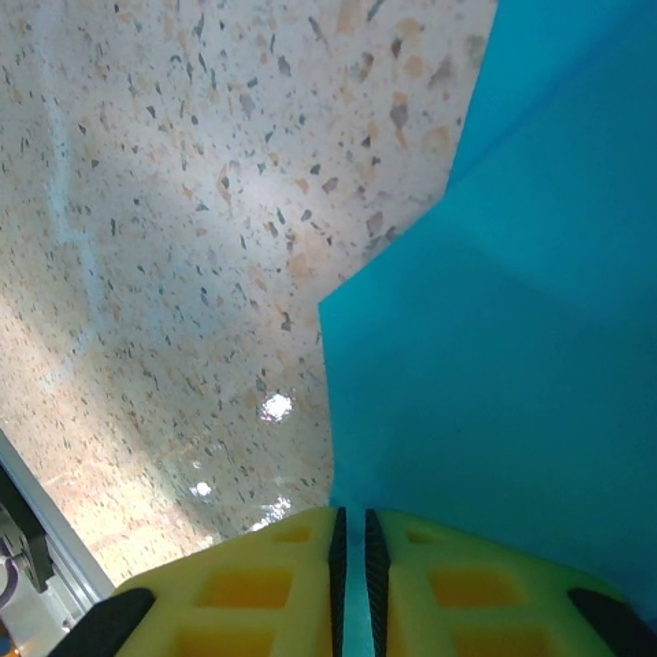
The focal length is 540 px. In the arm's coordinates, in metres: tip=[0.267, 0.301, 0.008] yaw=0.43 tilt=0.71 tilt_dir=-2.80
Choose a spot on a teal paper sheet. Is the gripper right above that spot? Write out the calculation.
Teal paper sheet: pixel (557, 363)
Where the gripper would land: (365, 527)
Gap right in the picture ≈ 0.029 m
Gap up in the picture ≈ 0.042 m
Picture right, in the arm's axes = (cos(yaw), sin(yaw)) = (cos(0.43), sin(0.43)) = (0.909, 0.417)
Picture up, in the arm's axes = (-sin(yaw), cos(yaw)) = (-0.417, 0.909)
Move = gap right × picture right + gap up × picture up = 0.029 × (0.909, 0.417) + 0.042 × (-0.417, 0.909) = (0.009, 0.050) m
Goal = tip + move = (0.267, 0.301) + (0.009, 0.050) = (0.276, 0.351) m
Distance to move = √(0.009² + 0.050²) = 0.051 m
Lined up (within 0.02 m)? 0.051 ≥ 0.02, so no
